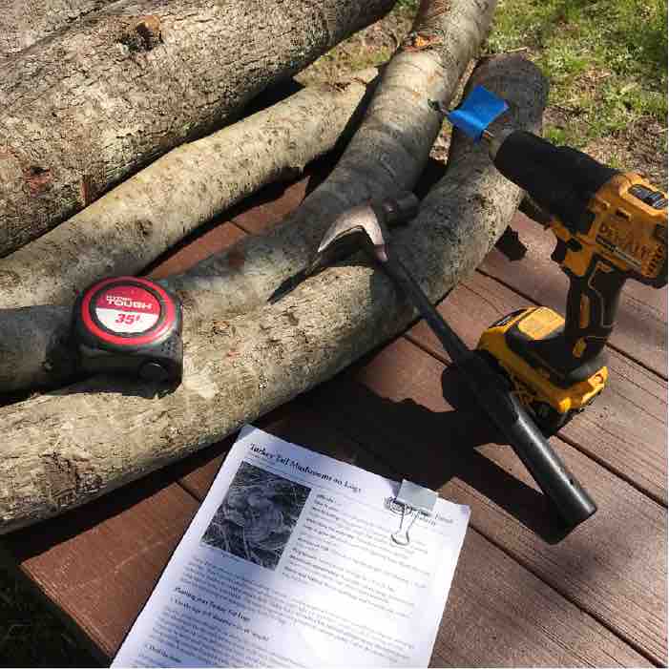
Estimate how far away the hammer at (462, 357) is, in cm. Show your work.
Edge pixels: (324, 232), (595, 512)
Physical size parallel to the image plane ≈ 34.9 cm
Size in the image = √((595 - 324)² + (512 - 232)²) = 390 px
Focal length ≈ 750 px
Depth = focal length · physical size / size in the image = 750 · 34.9 / 390 = 67.1 cm
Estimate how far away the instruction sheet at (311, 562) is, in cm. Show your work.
Edge pixels: (112, 665), (468, 509)
Physical size parallel to the image plane ≈ 31.5 cm
Size in the image = √((468 - 112)² + (665 - 509)²) = 389 px
Depth = focal length · physical size / size in the image = 750 · 31.5 / 389 = 60.7 cm
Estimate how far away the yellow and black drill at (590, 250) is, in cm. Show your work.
Edge pixels: (571, 147), (546, 431)
Physical size parallel to the image plane ≈ 23.2 cm
Size in the image = √((571 - 546)² + (431 - 147)²) = 285 px
Depth = focal length · physical size / size in the image = 750 · 23.2 / 285 = 61.1 cm
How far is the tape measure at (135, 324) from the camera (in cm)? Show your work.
Edge pixels: (73, 328), (182, 328)
Physical size parallel to the image plane ≈ 8.8 cm
Size in the image = 182 - 73 = 109 px
Depth = focal length · physical size / size in the image = 750 · 8.8 / 109 = 60.6 cm
